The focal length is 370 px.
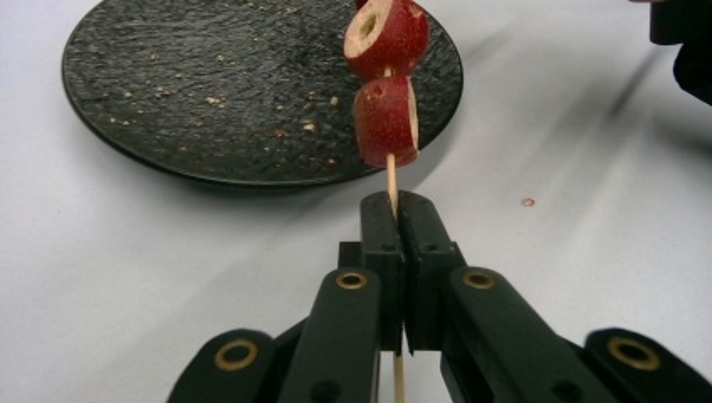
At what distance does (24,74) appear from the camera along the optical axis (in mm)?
199

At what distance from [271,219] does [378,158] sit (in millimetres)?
73

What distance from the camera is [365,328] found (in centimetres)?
5.9

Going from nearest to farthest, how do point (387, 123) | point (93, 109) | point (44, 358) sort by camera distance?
point (387, 123)
point (44, 358)
point (93, 109)

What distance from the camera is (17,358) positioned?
4.69 inches

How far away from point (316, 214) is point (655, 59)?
305 mm

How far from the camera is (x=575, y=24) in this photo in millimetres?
308

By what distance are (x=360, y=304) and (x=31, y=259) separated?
5.74 inches

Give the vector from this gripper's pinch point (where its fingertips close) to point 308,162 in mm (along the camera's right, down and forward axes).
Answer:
(-31, -25, 46)

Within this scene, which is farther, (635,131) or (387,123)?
(635,131)

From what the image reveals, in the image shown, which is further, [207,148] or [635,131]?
[635,131]

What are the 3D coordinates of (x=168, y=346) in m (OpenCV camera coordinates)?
(-0.066, 0.051, 0.126)

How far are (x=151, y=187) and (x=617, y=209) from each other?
0.754 feet

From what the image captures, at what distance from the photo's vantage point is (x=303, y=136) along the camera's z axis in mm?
176

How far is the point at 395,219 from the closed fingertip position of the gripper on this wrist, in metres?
0.018

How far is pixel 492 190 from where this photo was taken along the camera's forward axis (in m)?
0.186

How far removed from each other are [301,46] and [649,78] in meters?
0.255

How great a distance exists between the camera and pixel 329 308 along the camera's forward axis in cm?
6.4

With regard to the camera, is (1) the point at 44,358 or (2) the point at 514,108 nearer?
(1) the point at 44,358

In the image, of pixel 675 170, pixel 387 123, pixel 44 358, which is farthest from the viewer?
pixel 675 170

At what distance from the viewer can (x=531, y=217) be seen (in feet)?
0.586

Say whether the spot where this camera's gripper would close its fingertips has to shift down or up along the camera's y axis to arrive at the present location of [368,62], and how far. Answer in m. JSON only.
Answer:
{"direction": "up", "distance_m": 0.050}

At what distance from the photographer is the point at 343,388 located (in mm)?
48

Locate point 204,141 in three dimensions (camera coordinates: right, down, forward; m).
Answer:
(-0.068, -0.027, 0.163)

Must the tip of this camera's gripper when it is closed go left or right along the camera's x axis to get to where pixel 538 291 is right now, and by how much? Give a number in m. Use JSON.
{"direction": "right", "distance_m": 0.068}

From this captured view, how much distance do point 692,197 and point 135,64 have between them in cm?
30.8

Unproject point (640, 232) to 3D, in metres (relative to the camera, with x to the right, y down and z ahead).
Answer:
(0.142, 0.015, 0.180)
